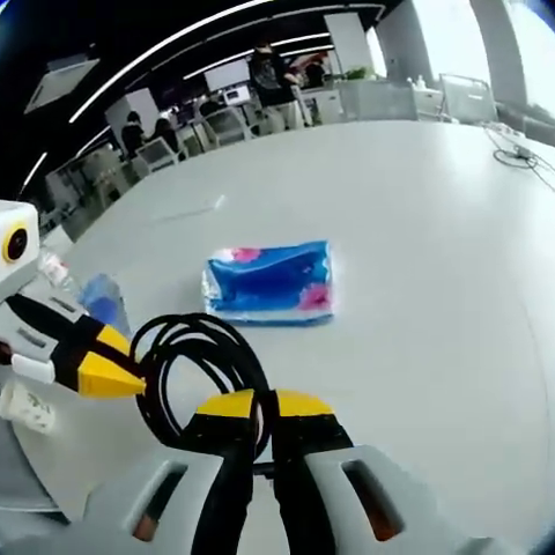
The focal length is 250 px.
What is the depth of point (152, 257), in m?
0.41
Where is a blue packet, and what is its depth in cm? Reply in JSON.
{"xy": [102, 298], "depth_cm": 34.9}
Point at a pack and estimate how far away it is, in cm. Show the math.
Pixel: (269, 281)
Endpoints: (202, 287), (330, 282)
Size in pixels = sqrt((330 - 202)^2 + (287 - 282)^2) = 128 px
Actual size: about 13.3 cm
Depth = focal length * actual size / size in pixels = 250 * 13.3 / 128 = 26.0 cm
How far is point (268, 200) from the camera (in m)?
0.42
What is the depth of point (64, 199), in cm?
347.6
